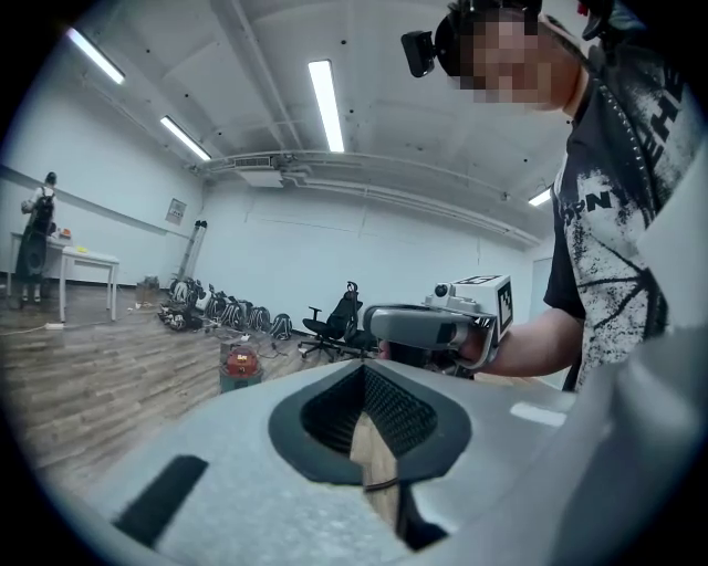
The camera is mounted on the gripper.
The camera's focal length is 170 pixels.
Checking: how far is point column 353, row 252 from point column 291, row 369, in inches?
Approximately 82.4 inches

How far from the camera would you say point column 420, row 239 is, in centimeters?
Approximately 298.0 centimeters

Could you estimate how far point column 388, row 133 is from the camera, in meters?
Approximately 2.210 meters

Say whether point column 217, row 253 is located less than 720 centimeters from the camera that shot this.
Yep

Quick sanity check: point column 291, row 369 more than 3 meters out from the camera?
Nope

